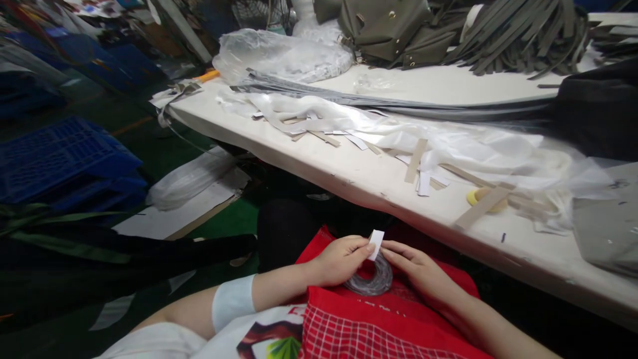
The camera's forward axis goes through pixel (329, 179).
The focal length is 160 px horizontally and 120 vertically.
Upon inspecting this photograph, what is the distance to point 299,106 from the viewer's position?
47.1 cm

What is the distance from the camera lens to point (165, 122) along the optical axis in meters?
0.700

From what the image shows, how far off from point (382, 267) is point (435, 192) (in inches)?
8.63

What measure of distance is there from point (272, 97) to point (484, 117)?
25.21 inches

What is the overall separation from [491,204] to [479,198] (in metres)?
0.022

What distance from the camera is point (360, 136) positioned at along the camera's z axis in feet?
1.437

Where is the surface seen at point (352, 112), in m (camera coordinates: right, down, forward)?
(0.066, -0.258, 0.454)

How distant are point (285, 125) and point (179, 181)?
47.37 inches

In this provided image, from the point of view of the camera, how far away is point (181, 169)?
115.0 cm

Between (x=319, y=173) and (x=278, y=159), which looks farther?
(x=278, y=159)

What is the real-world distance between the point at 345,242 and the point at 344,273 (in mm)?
54

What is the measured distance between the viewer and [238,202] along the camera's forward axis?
45.02 inches

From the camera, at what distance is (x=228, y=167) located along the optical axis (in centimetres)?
129.6

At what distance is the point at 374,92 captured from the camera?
0.559m

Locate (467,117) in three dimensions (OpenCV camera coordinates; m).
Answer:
(0.381, -0.228, 0.433)

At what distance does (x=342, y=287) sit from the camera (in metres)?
0.252

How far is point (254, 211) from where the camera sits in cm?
109.2

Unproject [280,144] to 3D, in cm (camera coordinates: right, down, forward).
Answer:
(-14.6, -13.6, 46.0)

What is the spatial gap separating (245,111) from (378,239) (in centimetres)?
67.0
